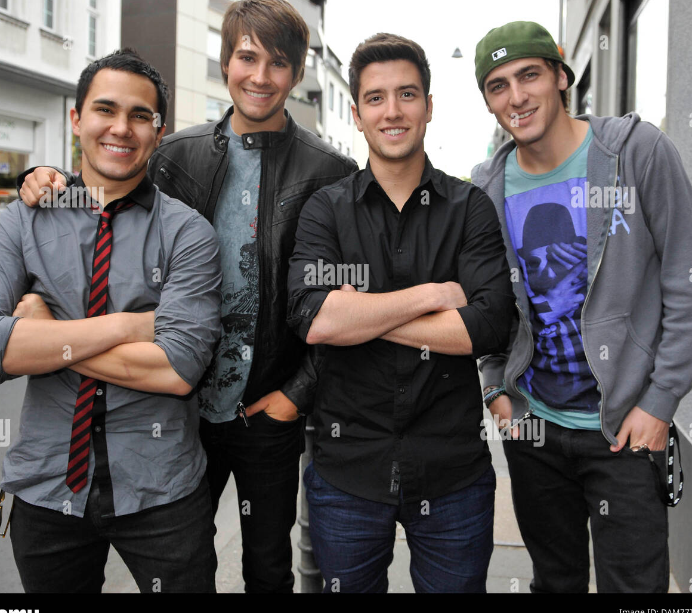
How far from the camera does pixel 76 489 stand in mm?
2003

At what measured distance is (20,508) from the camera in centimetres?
205

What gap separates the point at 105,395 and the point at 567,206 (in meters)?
1.71

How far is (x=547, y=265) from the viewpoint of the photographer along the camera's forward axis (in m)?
2.45

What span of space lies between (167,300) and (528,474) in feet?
4.91

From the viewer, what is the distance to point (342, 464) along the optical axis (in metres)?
2.26

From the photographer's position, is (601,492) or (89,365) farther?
(601,492)

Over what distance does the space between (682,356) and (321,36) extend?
4042 cm

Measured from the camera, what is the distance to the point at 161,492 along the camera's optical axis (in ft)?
6.77

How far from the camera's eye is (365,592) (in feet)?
7.49

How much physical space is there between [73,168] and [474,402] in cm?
1817

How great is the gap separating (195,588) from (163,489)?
13.6 inches

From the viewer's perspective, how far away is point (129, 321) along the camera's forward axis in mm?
2053

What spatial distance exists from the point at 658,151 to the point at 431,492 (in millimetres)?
1398

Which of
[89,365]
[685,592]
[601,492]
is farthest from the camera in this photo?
[685,592]

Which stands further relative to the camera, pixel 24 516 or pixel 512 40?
pixel 512 40

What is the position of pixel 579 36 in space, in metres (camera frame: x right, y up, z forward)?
(3.74, 4.33, 10.79)

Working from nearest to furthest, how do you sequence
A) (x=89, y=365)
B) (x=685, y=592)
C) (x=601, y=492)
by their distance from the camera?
(x=89, y=365) → (x=601, y=492) → (x=685, y=592)

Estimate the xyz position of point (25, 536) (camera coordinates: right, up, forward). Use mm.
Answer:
(-973, -697, 2027)

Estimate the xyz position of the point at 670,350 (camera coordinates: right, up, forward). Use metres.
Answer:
(1.09, -0.15, 2.27)

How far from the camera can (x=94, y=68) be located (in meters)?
2.27

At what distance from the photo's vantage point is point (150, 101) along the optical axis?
2.30 m

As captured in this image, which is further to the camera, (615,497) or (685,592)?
(685,592)
